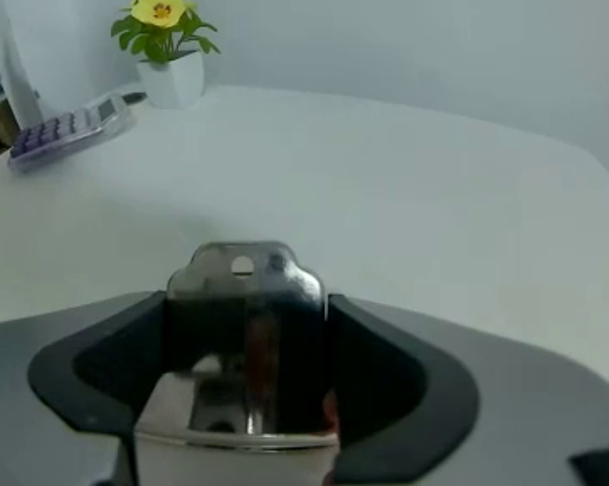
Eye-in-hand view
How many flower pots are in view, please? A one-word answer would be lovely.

One

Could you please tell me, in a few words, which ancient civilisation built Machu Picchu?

The Inca civilisation

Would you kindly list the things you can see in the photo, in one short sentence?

I can see a potted flower, a calculator, a white table, a shiny metallic object and dark gripper parts.

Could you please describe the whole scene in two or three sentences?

A smooth white table stands against a pale wall, with a yellow flower in a white pot and a calculator near its far left side. In the foreground, a shiny metallic object sits between dark, curved parts that look like the gripper's jaws.

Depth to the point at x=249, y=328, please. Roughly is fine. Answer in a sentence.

The point at x=249, y=328 sits 11 cm from the camera.

